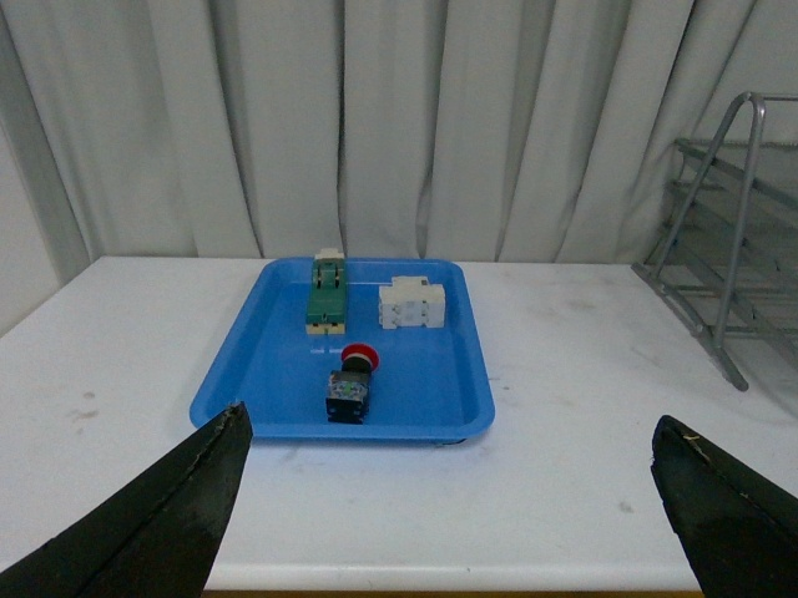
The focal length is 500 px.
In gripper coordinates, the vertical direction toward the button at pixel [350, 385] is down.
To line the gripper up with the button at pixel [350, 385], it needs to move 5.2 centimeters left.
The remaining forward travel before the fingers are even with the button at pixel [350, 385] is 28.4 centimeters.
